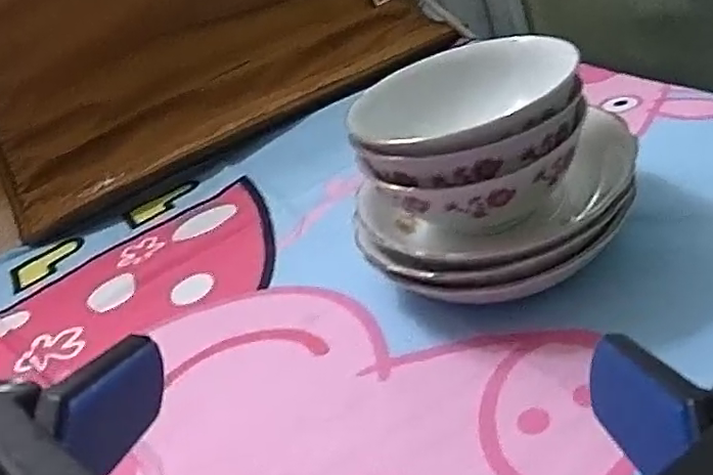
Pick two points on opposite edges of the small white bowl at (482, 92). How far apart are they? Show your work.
Physical size ≈ 9.0 cm
Opposite edges: (348, 126), (575, 69)
Size in the image = √((575 − 348)² + (126 − 69)²) = 234 px
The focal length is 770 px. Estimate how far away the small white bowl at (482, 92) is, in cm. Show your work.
Distance from the camera = focal length × physical size ÷ size in the image = 770 × 9.0 ÷ 234 = 29.6 cm
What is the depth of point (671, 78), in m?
0.589
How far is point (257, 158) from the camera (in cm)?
49.3
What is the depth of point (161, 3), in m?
0.574
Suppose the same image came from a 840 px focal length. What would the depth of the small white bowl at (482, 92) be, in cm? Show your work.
Distance from the camera = focal length × physical size ÷ size in the image = 840 × 9.0 ÷ 234 = 32.3 cm
